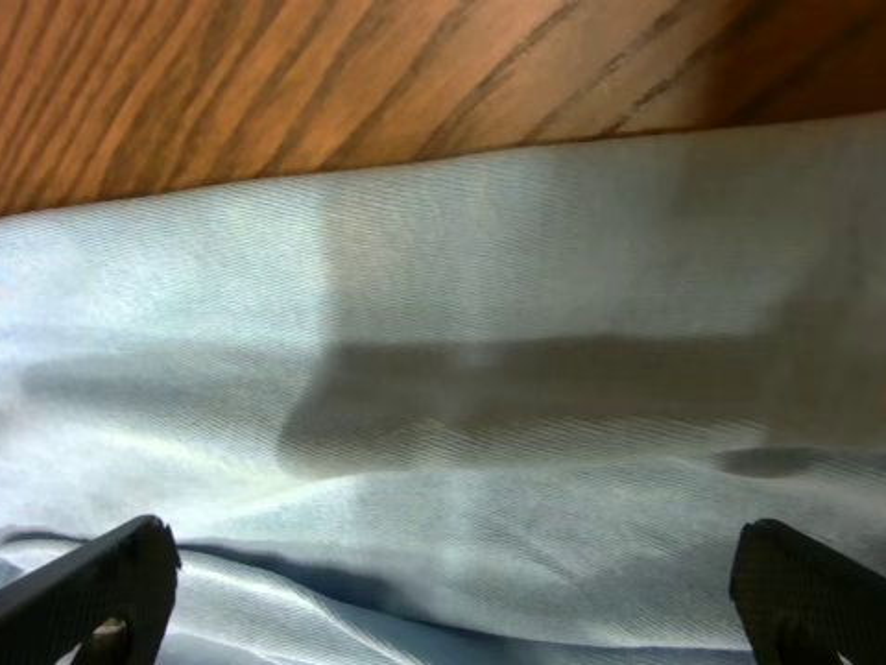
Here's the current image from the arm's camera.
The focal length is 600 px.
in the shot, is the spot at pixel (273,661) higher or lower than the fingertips Lower.
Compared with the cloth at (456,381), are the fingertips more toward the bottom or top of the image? Bottom.
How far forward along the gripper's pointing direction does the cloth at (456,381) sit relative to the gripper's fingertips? About 38 mm.
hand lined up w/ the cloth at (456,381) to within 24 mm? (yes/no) yes
